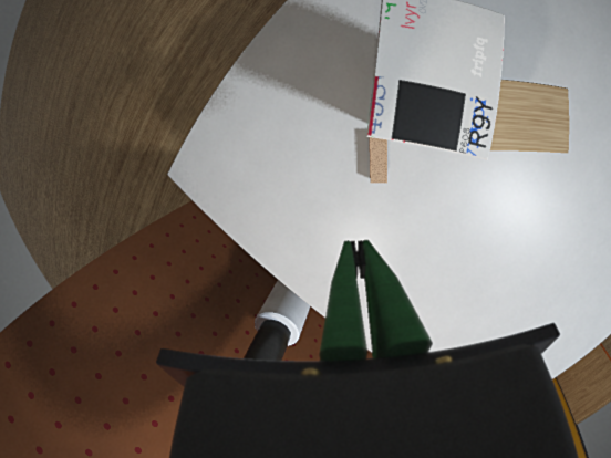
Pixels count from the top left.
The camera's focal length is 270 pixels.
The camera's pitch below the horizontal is 62 deg.
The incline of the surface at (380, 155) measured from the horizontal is 0 deg.
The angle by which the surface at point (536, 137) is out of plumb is 90 deg.
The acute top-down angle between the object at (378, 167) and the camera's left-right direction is 85 deg.
